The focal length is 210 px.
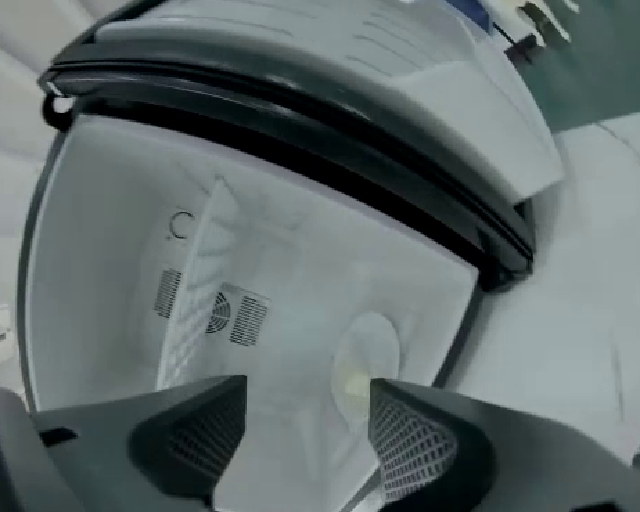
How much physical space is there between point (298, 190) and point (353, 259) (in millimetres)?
249

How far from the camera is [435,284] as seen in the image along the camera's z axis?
0.234m

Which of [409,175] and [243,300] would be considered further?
[243,300]

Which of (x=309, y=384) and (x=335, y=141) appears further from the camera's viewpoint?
(x=309, y=384)

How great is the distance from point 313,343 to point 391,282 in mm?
186

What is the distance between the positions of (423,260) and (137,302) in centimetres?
43.7

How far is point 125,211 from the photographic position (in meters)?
0.215

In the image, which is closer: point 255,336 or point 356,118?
point 356,118

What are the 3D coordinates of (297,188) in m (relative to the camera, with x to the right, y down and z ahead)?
(-0.016, -0.049, 0.151)

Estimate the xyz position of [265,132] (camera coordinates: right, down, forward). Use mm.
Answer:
(-33, -80, 122)

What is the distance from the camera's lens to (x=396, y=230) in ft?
0.550

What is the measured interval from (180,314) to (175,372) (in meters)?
0.093

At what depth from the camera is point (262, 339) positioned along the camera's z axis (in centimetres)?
35.5

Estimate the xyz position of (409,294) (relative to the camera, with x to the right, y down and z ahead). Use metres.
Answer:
(0.125, 0.051, 0.277)

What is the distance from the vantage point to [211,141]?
131 mm

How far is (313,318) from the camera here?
379 mm

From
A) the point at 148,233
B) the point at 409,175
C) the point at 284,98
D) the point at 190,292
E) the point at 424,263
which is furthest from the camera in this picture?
the point at 148,233

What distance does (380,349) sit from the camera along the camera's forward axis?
11.58 inches

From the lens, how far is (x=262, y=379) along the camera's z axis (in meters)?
0.354

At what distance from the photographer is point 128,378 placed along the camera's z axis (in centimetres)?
24.6

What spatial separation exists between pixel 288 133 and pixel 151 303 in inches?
14.10

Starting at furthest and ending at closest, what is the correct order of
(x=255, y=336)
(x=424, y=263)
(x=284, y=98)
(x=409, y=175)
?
(x=255, y=336)
(x=424, y=263)
(x=409, y=175)
(x=284, y=98)

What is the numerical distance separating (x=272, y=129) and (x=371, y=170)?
0.219 feet
